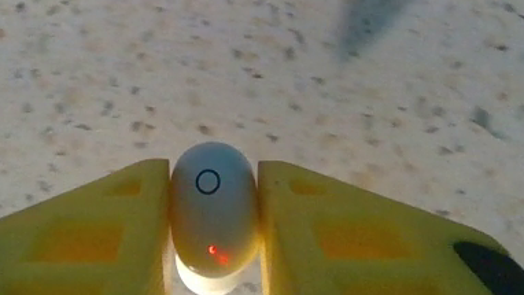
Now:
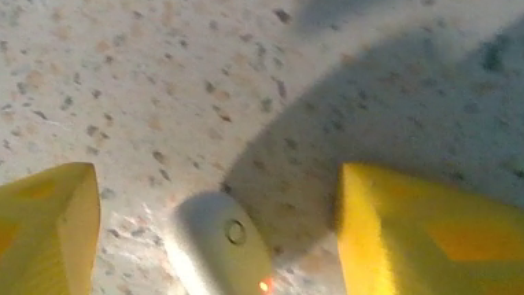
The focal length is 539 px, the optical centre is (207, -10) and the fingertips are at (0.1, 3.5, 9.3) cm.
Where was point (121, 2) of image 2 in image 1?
[142, 2]
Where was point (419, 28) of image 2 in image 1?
out of view
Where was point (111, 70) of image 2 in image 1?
[145, 65]
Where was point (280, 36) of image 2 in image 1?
out of view
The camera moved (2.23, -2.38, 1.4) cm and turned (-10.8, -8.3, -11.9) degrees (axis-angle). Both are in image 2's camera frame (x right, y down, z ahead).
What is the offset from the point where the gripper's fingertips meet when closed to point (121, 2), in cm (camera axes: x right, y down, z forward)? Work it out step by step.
In image 1: (142, 2)
Lens distortion: small
Without the rotation = (142, 2) rotated by (10.8, 8.3, 11.9) degrees = (229, -105)
Parallax in x = 229 - 121 = 108 px
Pixels from centre = 229 - 207 = 22 px
Depth = (focal length · move right - pixels from centre · move ahead) / parallax = (539 · 2.23 - 22 · 1.4) / 108 = (1201.97 - 30.8) / 108 = 1171.17 / 108 = 10.8 cm
Right of the camera = (x - centre x) · depth / focal length = (121 - 207) · 10.8 / 539 = -1.7 cm
Down from the camera = (y - centre y) · depth / focal length = (2 - (-10)) · 10.8 / 539 = 0.2 cm
From the fingertips = (right, down, depth) - fingertips = (-1.7, 0.2, 10.8) - (0.1, 3.5, 9.3) = (-1.8, -3.3, 1.5) cm
Would the fingertips close on that exact spot? no
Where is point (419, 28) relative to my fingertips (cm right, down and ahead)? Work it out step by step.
In image 1: out of view, so can't triangulate
Estimated depth ≈ 8.9 cm
Right of the camera = (x - centre x) · depth / focal length = (419 - 207) · 8.9 / 539 = 3.5 cm
Down from the camera = (y - centre y) · depth / focal length = (28 - (-10)) · 8.9 / 539 = 0.6 cm
From the fingertips = (right, down, depth) - fingertips = (3.5, 0.6, 8.9) - (0.1, 3.5, 9.3) = (3.4, -2.9, -0.4) cm
Would the fingertips close on that exact spot? no
